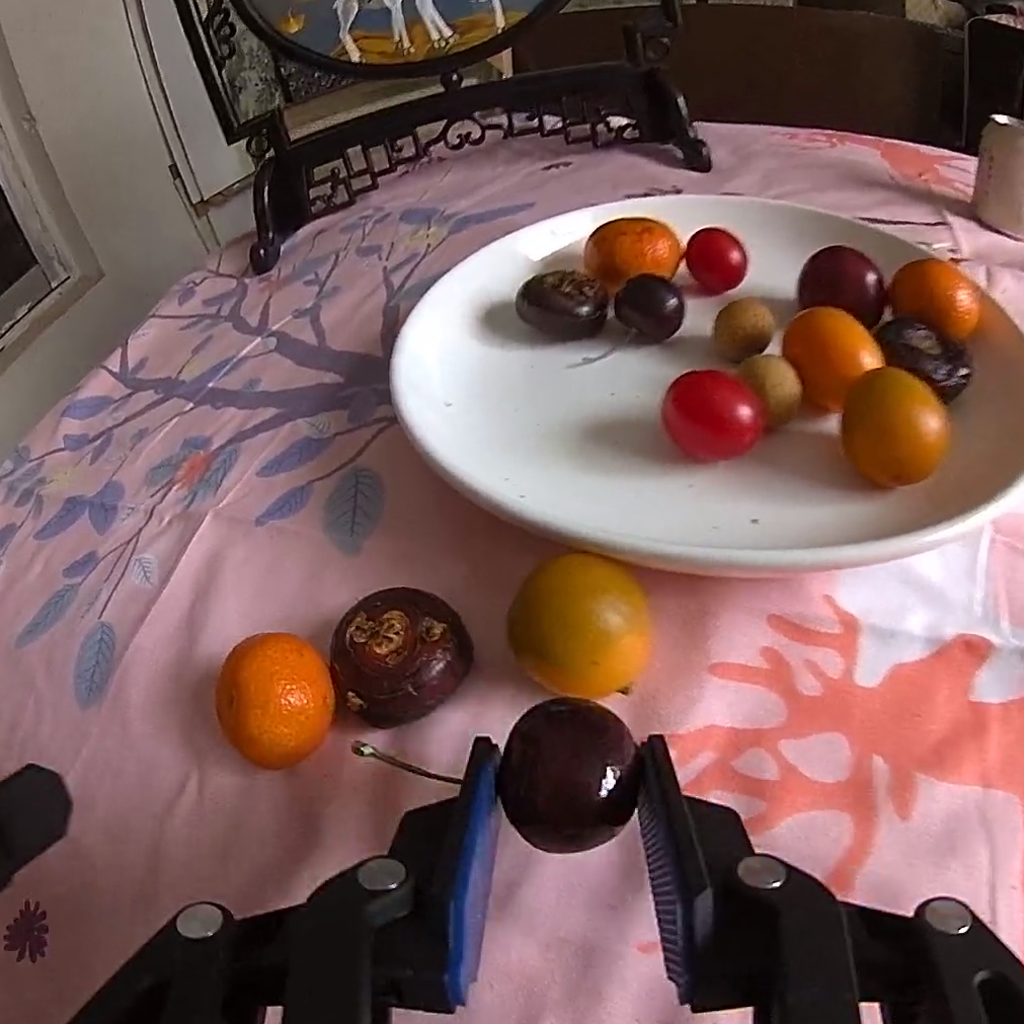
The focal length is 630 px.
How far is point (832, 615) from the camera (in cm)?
16.9
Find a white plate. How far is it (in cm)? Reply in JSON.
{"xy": [551, 432], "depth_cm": 22.1}
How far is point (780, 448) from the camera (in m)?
0.203
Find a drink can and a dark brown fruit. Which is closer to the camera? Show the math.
Drink can: pixel (1018, 163), depth ≈ 26.9 cm
Dark brown fruit: pixel (399, 652), depth ≈ 16.2 cm
Depths: 16.2 < 26.9
Answer: dark brown fruit
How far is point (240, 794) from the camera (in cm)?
16.2
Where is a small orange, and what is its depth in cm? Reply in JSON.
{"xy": [276, 694], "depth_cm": 14.9}
